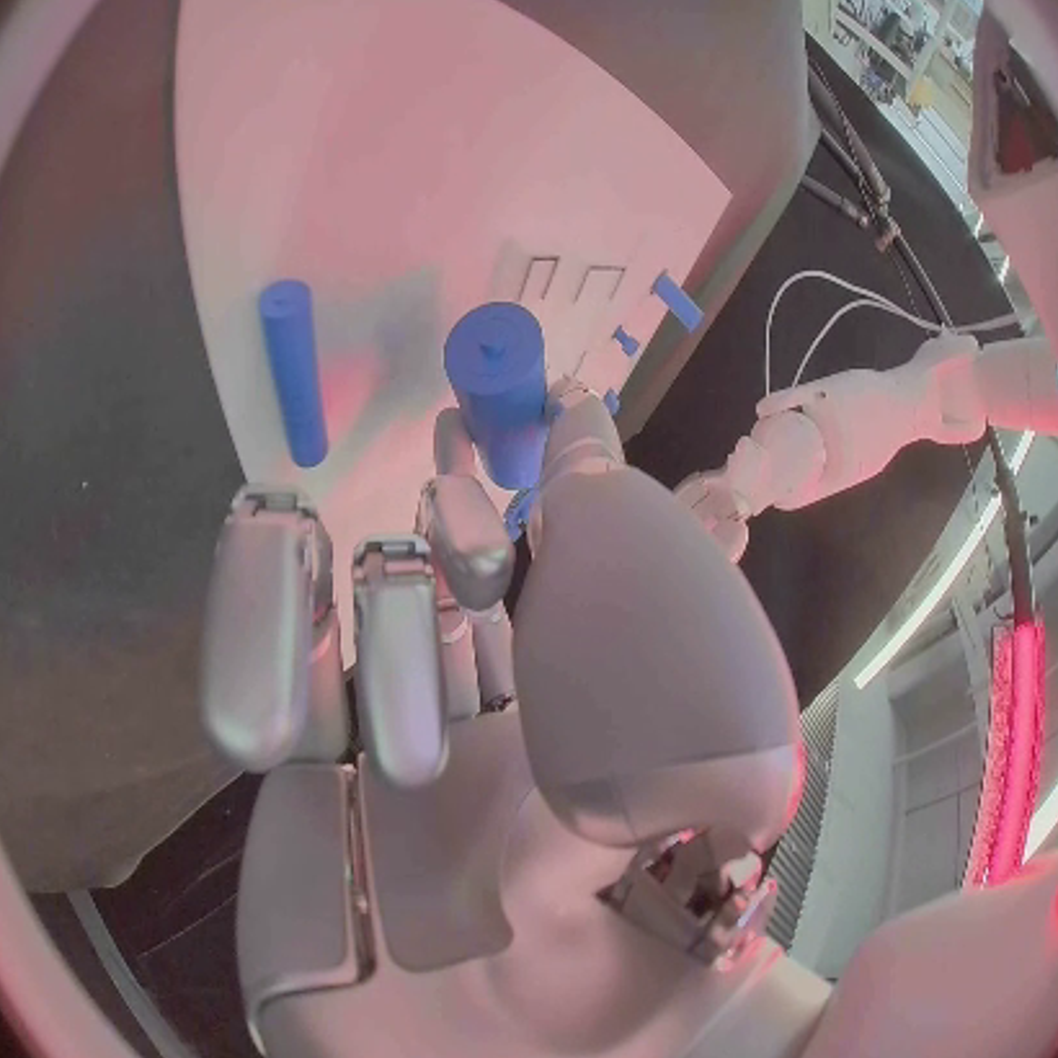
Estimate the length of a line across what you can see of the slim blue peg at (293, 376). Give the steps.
True size ≈ 4.7 cm
Endpoints: (282, 279), (303, 464)
Apparent size = √((303 − 282)² + (464 − 279)²) = 186 px
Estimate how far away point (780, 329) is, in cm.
57.0
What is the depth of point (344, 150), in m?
0.061
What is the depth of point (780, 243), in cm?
51.4
